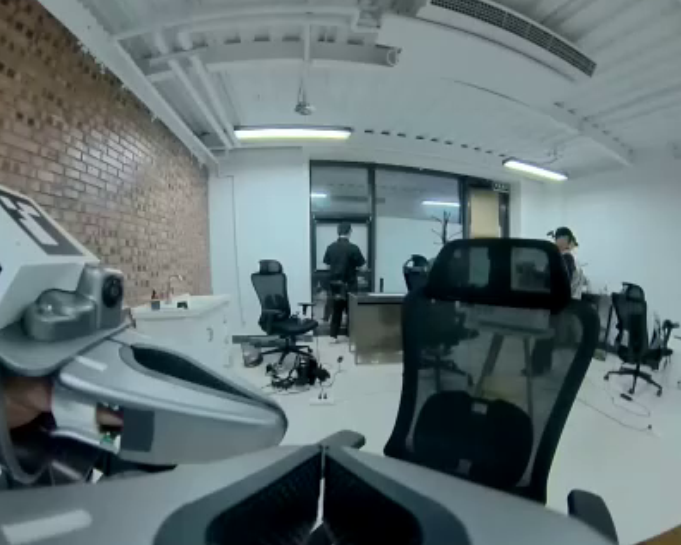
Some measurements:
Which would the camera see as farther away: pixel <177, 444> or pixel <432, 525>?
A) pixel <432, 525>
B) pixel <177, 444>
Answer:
B) pixel <177, 444>
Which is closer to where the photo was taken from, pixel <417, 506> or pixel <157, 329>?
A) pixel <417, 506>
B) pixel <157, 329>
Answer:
A) pixel <417, 506>
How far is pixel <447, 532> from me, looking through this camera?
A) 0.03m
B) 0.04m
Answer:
B) 0.04m
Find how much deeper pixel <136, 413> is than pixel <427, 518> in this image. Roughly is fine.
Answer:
0.03m
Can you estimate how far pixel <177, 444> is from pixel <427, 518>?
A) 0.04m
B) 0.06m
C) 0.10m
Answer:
C) 0.10m
